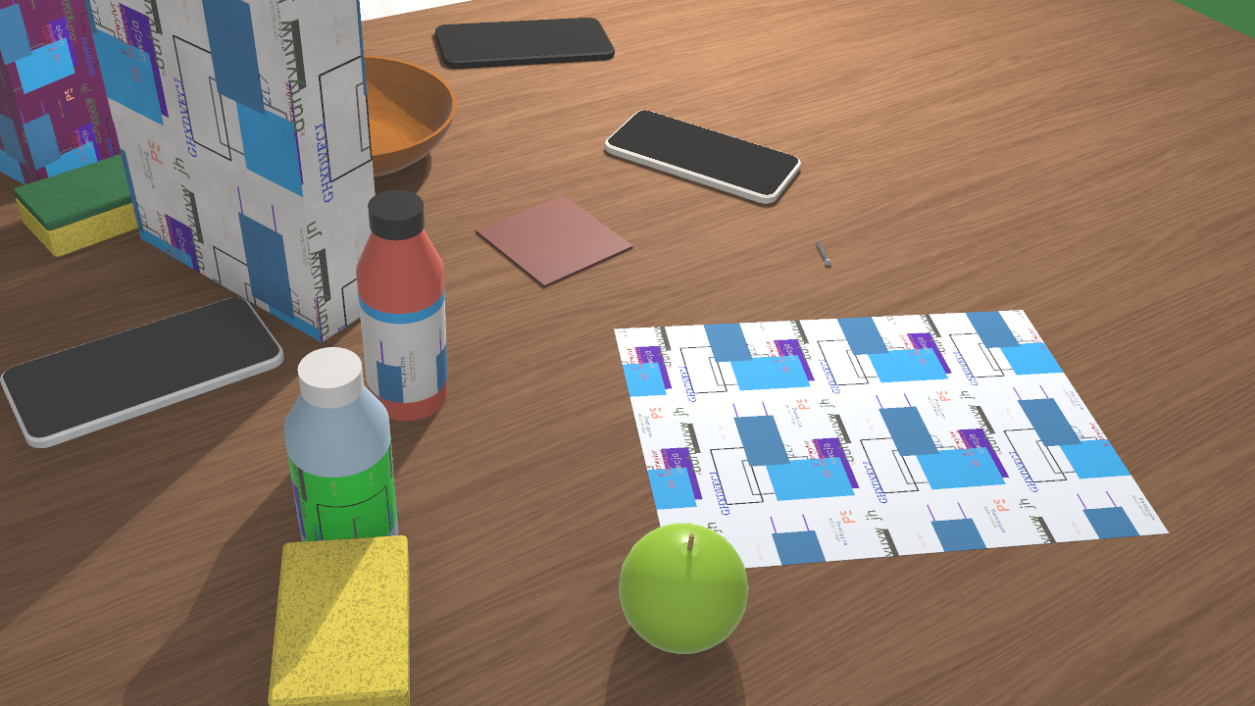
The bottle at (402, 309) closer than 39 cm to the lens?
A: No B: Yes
A
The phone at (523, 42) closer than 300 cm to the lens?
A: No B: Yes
B
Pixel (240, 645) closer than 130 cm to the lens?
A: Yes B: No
A
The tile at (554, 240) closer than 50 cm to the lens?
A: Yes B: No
B
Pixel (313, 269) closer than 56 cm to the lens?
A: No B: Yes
A
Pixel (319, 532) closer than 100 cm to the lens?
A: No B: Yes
B
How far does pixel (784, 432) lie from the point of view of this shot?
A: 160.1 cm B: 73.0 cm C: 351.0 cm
B
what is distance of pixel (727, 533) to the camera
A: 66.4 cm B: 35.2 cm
A
